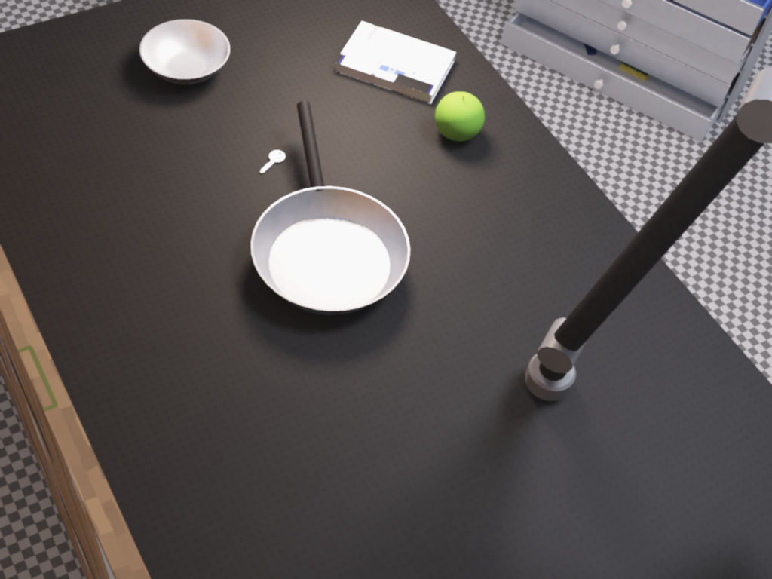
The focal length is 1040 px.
So how far is the pan at (329,242) from the spot at (77,464)? Round it. 3 ft
Please estimate how far the bowl at (185,50) lies from the key at (274,159). Round it. 1 ft
Depth reading at the spot at (356,38)? Round it. 6 ft
What's the depth to the key at (274,159)? Round it. 6 ft
Work out which of the bowl at (185,50) and the spot at (656,195) is closer to the camera. The bowl at (185,50)
